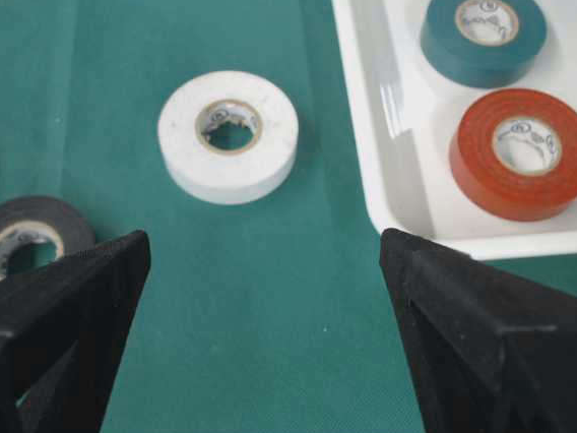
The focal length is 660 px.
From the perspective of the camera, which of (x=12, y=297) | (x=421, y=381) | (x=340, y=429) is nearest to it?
(x=12, y=297)

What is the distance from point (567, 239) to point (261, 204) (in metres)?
0.152

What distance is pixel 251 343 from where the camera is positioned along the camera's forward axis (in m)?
0.320

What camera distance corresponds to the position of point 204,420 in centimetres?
30.3

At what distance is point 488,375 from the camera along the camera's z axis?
9.6cm

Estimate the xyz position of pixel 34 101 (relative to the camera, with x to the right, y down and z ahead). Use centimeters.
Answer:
(-14.8, -6.7, 38.1)

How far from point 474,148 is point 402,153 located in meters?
0.039

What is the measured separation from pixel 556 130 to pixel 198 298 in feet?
0.685

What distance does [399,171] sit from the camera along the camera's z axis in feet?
1.193

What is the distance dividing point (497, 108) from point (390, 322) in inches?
5.21

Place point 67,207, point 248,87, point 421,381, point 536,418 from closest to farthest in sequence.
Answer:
1. point 536,418
2. point 421,381
3. point 67,207
4. point 248,87

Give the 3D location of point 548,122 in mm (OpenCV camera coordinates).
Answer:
(139, -50, 359)

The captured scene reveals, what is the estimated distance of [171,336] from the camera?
1.051 ft

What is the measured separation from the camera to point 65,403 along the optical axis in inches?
4.65

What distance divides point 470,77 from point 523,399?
326 mm

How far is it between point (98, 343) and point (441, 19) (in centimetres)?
32.3

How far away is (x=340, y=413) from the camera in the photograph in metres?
0.307

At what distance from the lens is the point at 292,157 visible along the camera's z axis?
356mm

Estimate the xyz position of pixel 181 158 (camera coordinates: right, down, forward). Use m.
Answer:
(-0.056, -0.031, 0.346)

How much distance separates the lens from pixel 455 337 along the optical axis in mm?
108

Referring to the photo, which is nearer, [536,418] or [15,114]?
[536,418]

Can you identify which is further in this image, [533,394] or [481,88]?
[481,88]

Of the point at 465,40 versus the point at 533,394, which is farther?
the point at 465,40
